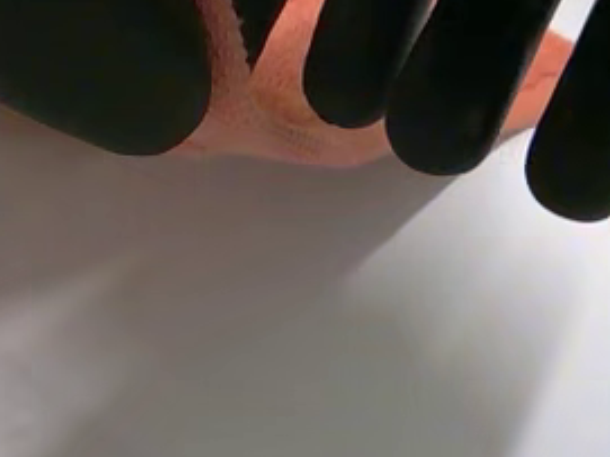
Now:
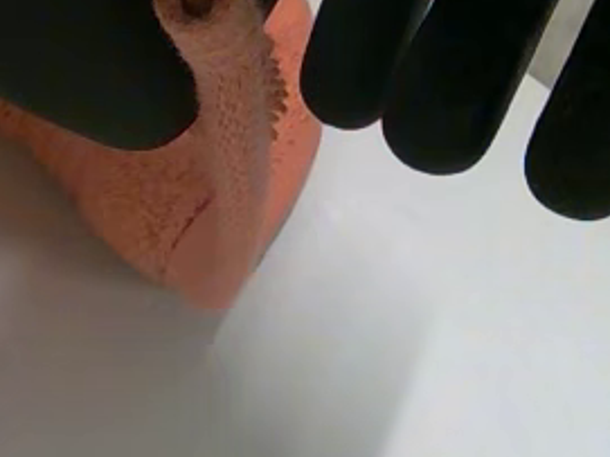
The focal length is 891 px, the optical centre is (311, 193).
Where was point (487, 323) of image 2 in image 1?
out of view
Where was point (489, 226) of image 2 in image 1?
out of view
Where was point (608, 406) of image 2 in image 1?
out of view
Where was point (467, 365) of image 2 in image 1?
out of view
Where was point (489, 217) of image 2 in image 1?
out of view
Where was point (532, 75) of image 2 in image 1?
out of view
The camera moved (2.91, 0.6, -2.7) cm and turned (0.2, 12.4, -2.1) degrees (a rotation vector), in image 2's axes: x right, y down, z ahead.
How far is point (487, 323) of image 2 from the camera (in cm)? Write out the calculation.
Match in image 1: out of view, so can't triangulate
Depth by eye ≈ 31.9 cm
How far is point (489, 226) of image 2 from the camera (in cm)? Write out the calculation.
Match in image 1: out of view, so can't triangulate
Depth by eye ≈ 38.2 cm
